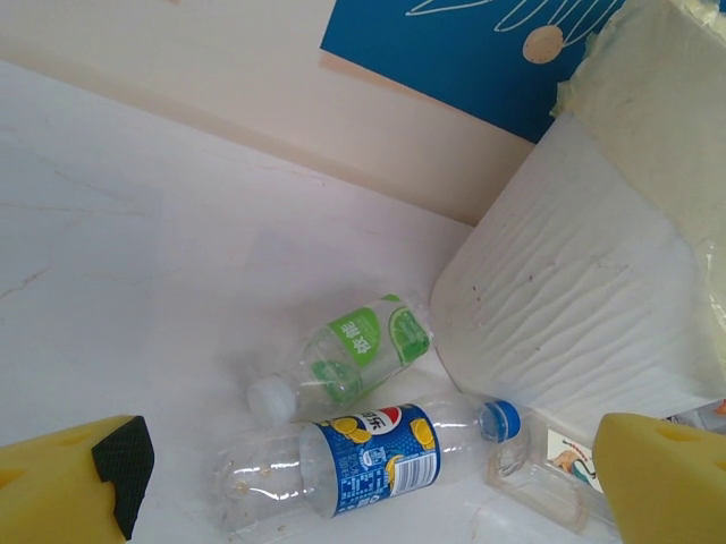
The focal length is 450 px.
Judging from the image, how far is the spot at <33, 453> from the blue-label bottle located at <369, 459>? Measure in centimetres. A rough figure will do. 22
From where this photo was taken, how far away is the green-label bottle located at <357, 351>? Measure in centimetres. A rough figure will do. 31
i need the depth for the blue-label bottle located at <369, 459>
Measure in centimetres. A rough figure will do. 27
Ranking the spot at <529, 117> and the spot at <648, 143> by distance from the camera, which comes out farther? spot at <529, 117>
